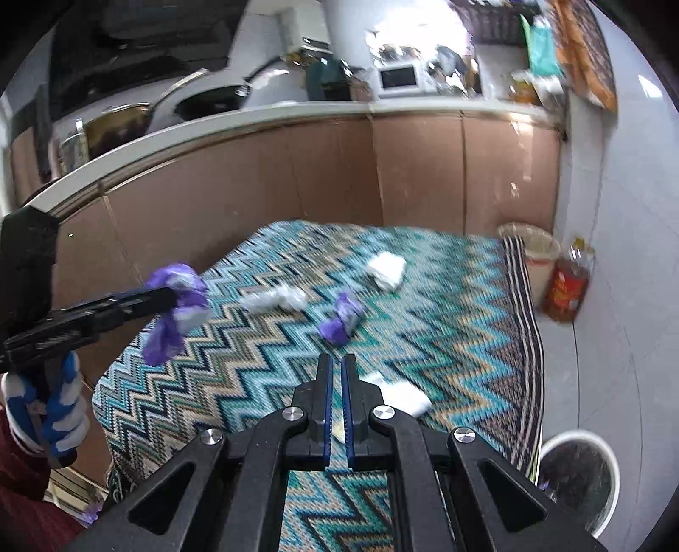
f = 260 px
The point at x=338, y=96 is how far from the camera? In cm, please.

Approximately 111.1 centimetres.

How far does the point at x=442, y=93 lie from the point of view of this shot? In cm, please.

Approximately 113.3 centimetres.

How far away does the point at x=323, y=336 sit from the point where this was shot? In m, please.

Approximately 0.299 metres.

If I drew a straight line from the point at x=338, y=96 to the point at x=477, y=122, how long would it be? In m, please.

Approximately 0.741 metres.

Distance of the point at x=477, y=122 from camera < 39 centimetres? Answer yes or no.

No.

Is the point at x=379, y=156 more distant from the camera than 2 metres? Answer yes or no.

No.

